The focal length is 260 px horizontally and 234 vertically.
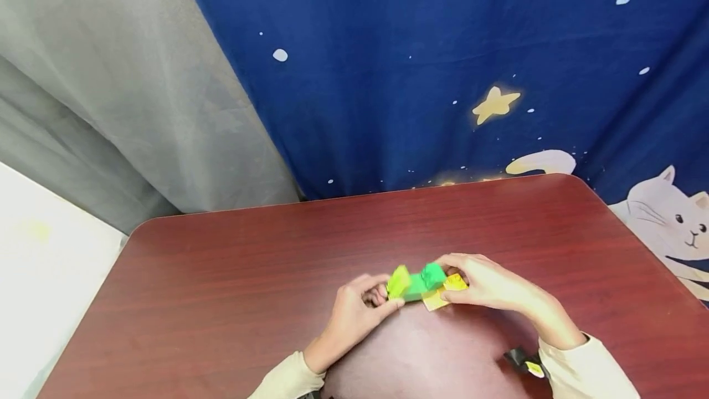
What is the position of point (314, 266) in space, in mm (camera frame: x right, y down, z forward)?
(-86, 137, 480)

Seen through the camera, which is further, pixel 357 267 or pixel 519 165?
pixel 519 165

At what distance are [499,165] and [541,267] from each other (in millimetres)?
240

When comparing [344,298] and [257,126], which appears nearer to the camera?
[344,298]

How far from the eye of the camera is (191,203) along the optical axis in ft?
1.917

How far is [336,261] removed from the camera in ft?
1.594

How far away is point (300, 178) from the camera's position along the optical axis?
53.7 centimetres

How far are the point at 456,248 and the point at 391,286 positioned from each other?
0.173 metres

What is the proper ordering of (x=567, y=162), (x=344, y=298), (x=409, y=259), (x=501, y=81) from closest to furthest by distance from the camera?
(x=344, y=298)
(x=501, y=81)
(x=409, y=259)
(x=567, y=162)

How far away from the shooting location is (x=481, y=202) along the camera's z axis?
555 millimetres

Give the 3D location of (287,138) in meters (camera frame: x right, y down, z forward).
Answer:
(-0.126, -0.114, 0.447)

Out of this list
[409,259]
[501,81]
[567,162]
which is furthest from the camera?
[567,162]

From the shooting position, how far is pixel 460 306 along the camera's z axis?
0.419 metres

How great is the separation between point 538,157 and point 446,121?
0.260 metres

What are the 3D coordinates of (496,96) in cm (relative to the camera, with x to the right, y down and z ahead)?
(21.7, -18.3, 42.1)

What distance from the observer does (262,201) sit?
0.582m

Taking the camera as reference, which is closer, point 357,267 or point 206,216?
point 357,267

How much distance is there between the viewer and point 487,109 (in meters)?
0.435

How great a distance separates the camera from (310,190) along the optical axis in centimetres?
57.2

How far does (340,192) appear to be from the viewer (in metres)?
0.589

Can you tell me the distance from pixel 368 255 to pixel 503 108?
14.57 inches

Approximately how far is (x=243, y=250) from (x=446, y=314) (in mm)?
388

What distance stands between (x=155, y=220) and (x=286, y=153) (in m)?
0.382
